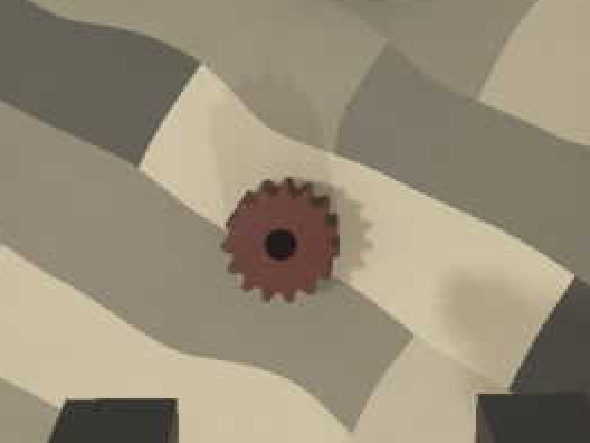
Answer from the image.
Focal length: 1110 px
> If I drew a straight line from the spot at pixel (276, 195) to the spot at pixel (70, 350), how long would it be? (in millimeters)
I get 69 mm.
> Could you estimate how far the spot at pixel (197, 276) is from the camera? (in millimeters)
Roughly 274 mm.
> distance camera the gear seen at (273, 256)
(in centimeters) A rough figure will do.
Close to 25 cm.
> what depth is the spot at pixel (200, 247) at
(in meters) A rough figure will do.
Approximately 0.27 m.
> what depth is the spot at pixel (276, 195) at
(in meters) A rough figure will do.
About 0.25 m.
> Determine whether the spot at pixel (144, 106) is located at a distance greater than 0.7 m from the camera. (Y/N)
N
